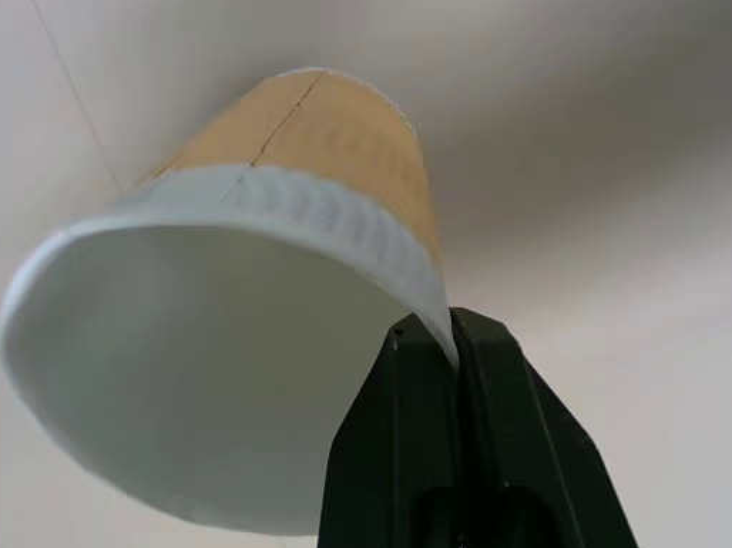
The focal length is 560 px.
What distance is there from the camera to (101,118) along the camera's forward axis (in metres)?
0.234

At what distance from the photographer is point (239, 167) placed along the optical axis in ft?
0.227

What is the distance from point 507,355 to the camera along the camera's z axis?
72 millimetres

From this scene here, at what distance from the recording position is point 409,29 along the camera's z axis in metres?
0.197

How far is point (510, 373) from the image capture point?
0.227 feet

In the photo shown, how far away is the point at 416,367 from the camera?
71mm

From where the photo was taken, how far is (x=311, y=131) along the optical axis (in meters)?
0.095

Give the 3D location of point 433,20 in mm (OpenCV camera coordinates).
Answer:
(23, -88, 194)

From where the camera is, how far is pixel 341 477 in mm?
62

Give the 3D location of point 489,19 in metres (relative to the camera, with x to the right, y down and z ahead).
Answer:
(0.042, -0.087, 0.190)

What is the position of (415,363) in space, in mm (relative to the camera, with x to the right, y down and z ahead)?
(6, 11, 72)

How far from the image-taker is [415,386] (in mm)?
69
